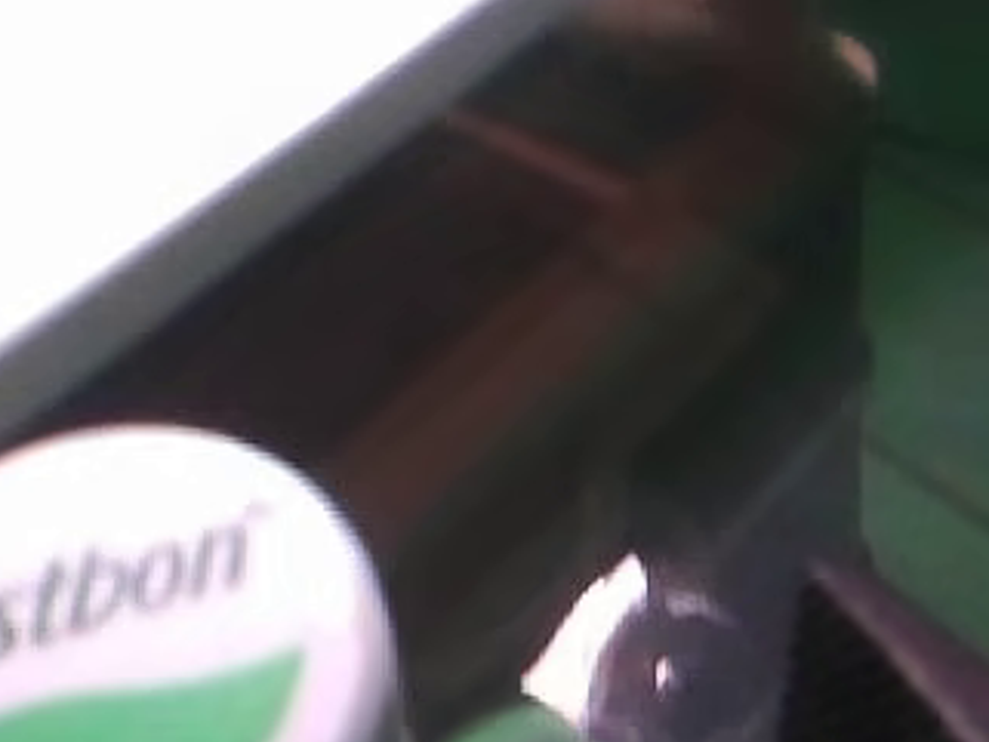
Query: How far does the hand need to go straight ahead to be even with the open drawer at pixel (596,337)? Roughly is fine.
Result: 0.20 metres
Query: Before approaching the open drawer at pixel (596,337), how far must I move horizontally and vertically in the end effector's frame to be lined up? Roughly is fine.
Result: 0.05 metres right; 0.06 metres down
